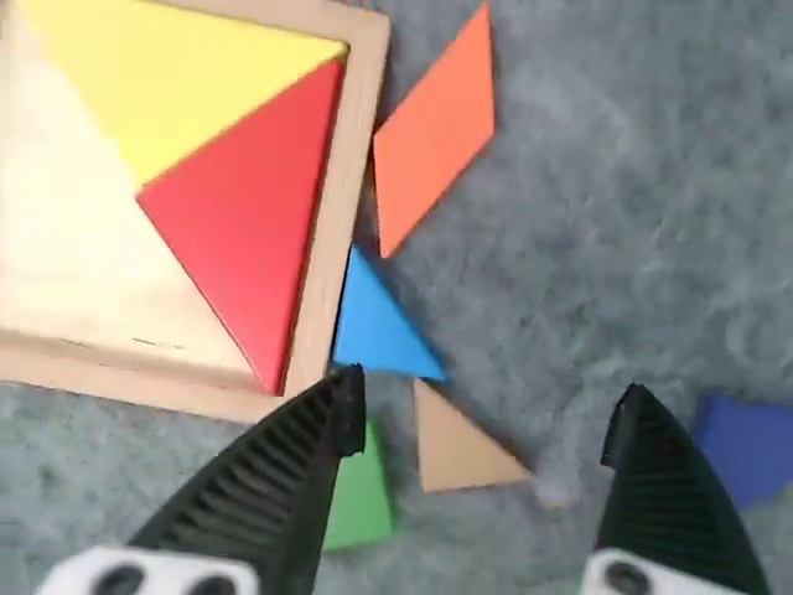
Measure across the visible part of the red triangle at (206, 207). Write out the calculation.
True size: about 4.9 cm
Edge pixels: (139, 195), (311, 228)
Size in pixels = sqrt((311 - 139)^2 + (228 - 195)^2) = 175 px
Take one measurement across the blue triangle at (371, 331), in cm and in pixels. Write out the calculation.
True size: about 2.4 cm
Edge pixels: (334, 358), (400, 311)
Size in pixels = sqrt((400 - 334)^2 + (358 - 311)^2) = 81 px
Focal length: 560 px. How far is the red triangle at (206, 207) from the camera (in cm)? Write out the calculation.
Depth = focal length * true size / size in pixels = 560 * 4.9 / 175 = 15.7 cm
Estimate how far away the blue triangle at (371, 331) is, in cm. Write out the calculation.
Depth = focal length * true size / size in pixels = 560 * 2.4 / 81 = 16.6 cm
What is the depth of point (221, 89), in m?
0.157
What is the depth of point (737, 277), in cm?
17.4
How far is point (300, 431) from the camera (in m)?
0.103
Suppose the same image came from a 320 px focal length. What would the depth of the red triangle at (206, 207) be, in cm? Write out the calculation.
Depth = focal length * true size / size in pixels = 320 * 4.9 / 175 = 9.0 cm
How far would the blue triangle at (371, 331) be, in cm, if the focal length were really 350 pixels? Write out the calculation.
Depth = focal length * true size / size in pixels = 350 * 2.4 / 81 = 10.4 cm
